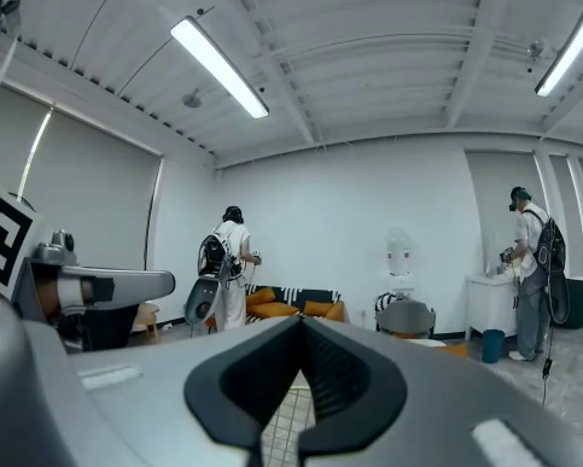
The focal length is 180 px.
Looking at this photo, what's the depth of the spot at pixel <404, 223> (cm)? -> About 200.1 centimetres
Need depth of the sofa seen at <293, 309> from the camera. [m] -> About 2.077 metres
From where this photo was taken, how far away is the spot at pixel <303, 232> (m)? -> About 2.520 metres
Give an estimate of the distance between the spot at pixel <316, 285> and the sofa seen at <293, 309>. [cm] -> About 46.6 centimetres
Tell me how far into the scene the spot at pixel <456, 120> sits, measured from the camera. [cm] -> About 149.1 centimetres
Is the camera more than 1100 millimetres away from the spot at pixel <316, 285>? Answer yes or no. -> Yes
